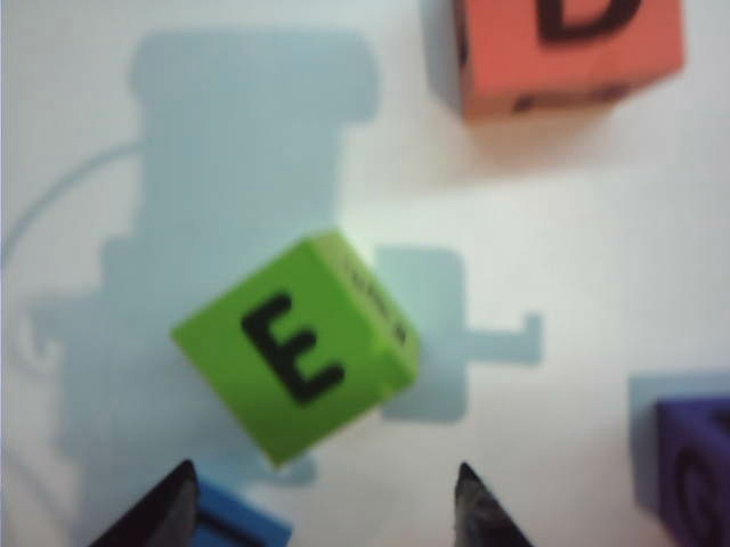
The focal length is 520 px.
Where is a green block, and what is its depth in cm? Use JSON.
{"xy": [308, 344], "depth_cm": 13.9}
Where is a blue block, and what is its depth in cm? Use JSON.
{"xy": [229, 523], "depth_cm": 18.6}
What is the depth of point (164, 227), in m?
0.192
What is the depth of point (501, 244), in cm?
17.9
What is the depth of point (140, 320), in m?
0.198
